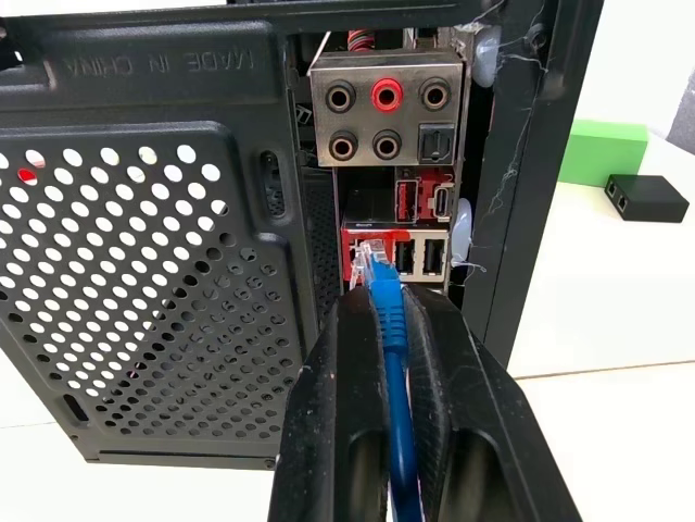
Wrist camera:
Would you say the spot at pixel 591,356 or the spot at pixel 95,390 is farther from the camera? spot at pixel 591,356
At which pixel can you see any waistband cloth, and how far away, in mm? waistband cloth not found
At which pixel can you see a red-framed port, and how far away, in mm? 351,240, 133 mm
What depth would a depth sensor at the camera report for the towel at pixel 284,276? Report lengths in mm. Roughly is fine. not in the image
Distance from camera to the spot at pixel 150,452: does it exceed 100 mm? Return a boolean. true
